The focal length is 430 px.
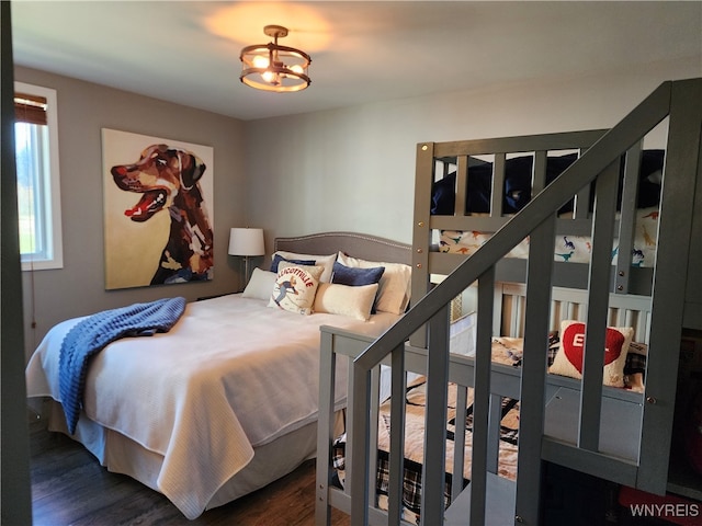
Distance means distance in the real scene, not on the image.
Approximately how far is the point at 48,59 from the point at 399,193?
8.64 feet

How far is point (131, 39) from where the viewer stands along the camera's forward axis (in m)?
2.42

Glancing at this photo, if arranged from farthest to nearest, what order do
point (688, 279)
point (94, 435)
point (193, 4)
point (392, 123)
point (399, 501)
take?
point (392, 123) > point (94, 435) > point (193, 4) > point (399, 501) > point (688, 279)

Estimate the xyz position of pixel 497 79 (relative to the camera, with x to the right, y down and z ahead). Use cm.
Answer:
(102, -128, 297)

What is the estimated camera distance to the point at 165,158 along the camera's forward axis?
148 inches

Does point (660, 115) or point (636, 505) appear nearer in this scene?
point (660, 115)

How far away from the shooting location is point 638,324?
2.58 meters

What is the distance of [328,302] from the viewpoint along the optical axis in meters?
3.18

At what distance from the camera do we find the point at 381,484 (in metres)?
1.66

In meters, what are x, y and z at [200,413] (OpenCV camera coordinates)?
(-0.66, 0.66, 1.87)

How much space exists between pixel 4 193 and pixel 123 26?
7.50ft

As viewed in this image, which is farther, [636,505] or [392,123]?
[392,123]

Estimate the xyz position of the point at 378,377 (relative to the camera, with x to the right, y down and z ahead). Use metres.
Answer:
(0.10, 0.40, 1.49)

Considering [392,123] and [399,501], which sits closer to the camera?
[399,501]

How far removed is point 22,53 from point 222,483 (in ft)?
9.45

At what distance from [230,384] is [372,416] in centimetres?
75

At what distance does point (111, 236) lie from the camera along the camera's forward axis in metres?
3.51

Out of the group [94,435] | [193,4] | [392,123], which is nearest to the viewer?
[193,4]

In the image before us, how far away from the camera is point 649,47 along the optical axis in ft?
7.73

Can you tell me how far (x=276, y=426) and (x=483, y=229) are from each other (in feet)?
4.81

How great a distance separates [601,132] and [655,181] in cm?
19

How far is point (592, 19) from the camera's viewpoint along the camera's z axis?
6.70 feet

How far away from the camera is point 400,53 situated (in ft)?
8.30
